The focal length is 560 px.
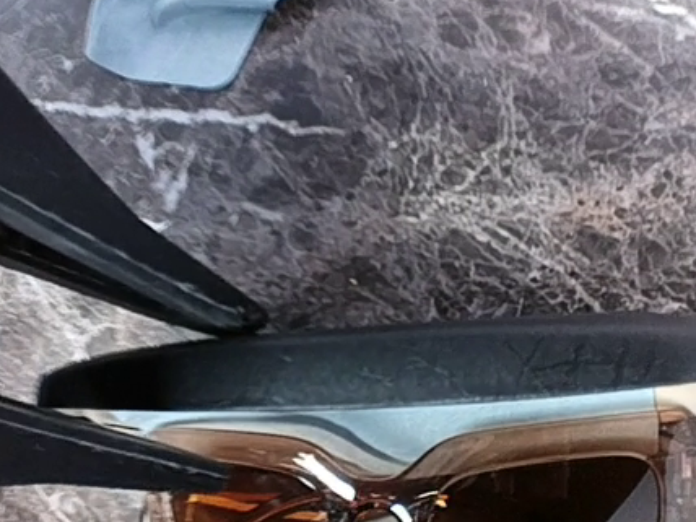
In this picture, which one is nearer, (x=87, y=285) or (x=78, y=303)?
(x=87, y=285)

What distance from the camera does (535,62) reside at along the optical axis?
16.7cm

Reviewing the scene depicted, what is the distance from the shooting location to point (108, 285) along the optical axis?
0.369 feet

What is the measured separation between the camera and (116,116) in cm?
22.9

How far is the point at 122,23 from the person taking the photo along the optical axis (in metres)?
0.230

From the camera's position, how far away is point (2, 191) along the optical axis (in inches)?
2.94

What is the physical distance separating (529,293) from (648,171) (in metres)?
0.051

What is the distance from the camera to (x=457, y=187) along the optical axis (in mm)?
165

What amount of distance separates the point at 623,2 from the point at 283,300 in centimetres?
15.3

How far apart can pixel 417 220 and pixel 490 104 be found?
4.5 cm

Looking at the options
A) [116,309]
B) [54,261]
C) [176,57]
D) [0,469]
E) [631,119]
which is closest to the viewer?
[0,469]

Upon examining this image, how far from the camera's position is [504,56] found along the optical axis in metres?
0.171

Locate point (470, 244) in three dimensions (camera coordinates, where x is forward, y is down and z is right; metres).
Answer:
(0.159, -0.005, 0.036)

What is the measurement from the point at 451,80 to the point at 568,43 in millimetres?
42

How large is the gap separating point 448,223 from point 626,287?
0.055m

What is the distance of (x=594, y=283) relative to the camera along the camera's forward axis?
0.144 meters

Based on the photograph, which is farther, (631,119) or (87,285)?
(631,119)

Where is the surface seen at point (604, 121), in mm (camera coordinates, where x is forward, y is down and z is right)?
(154, -43, 78)

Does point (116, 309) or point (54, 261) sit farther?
point (116, 309)

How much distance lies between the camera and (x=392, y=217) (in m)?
0.170

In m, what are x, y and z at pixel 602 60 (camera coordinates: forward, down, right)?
(0.159, -0.064, 0.082)

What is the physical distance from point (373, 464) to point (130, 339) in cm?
11.5

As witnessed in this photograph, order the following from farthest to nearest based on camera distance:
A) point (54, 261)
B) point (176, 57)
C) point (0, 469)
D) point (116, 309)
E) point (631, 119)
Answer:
point (176, 57)
point (116, 309)
point (631, 119)
point (54, 261)
point (0, 469)
